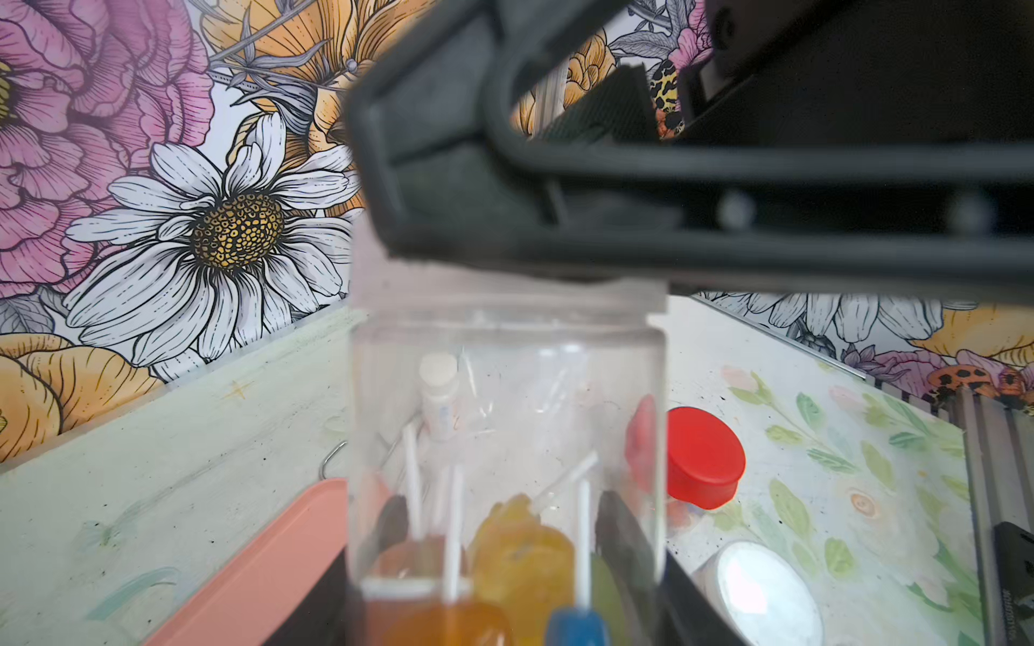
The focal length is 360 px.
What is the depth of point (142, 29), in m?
0.32
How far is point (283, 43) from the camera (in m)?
0.40
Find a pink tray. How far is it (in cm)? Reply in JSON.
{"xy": [256, 590], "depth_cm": 28.9}
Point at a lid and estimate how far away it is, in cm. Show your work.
Pixel: (705, 449)
Opposite edges: (668, 458), (745, 458)
Size in the image = 745 - 668 = 77 px
Actual size ~ 6.1 cm
Depth = focal length * actual size / size in the image = 360 * 6.1 / 77 = 28.5 cm
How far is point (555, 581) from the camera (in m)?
0.06
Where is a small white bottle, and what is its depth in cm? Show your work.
Pixel: (439, 366)
Opposite edges: (436, 352), (445, 440)
Size in the image = sqrt((445 - 436)**2 + (440 - 352)**2) = 88 px
Actual size ~ 1.2 cm
Depth = focal length * actual size / size in the image = 360 * 1.2 / 88 = 4.9 cm
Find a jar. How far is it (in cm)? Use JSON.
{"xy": [508, 373], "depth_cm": 5.2}
